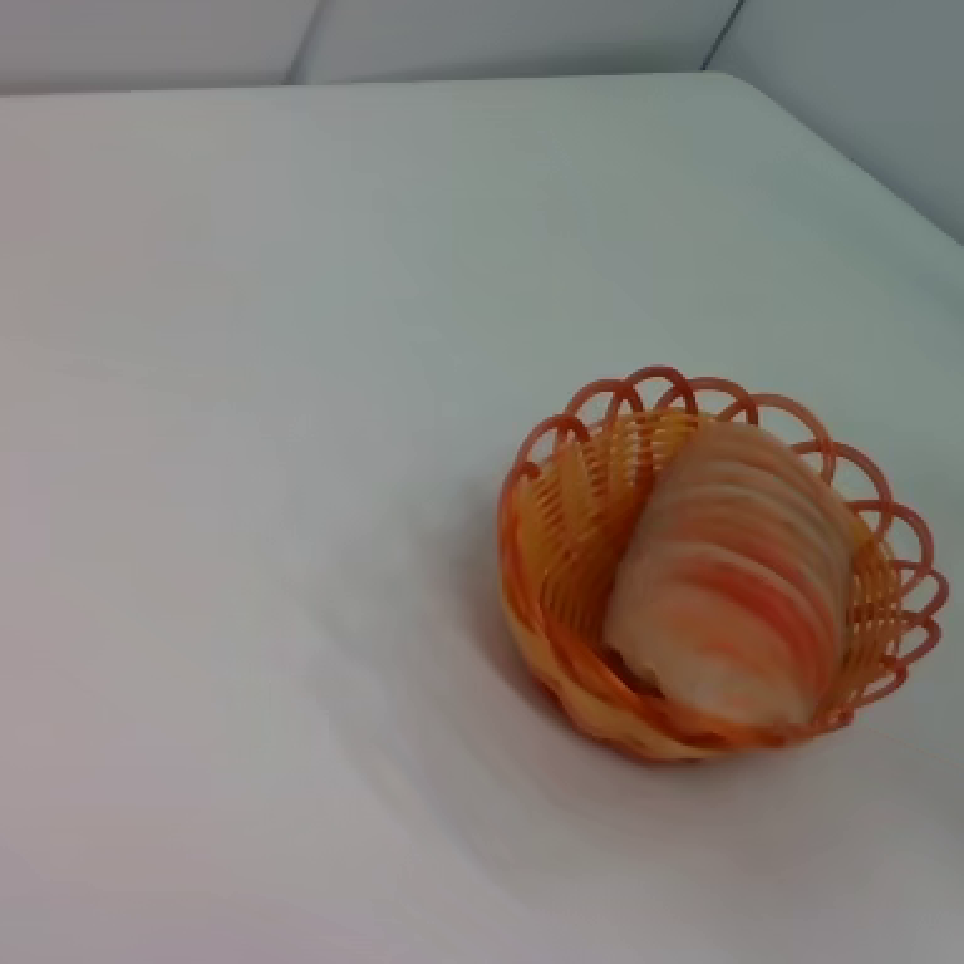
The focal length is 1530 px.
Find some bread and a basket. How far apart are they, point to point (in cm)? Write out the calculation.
Bread: pixel (731, 573), depth ≈ 44.0 cm
Basket: pixel (548, 515), depth ≈ 46.0 cm
Offset across the image ≈ 5.6 cm
Depth offset = 46.0 - 44.0 = 2.0 cm
Distance = √(offset across the image² + depth offset²) = √(5.6² + 2.0²) = 5.9 cm
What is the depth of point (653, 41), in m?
0.938
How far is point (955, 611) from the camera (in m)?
0.594
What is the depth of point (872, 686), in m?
0.521
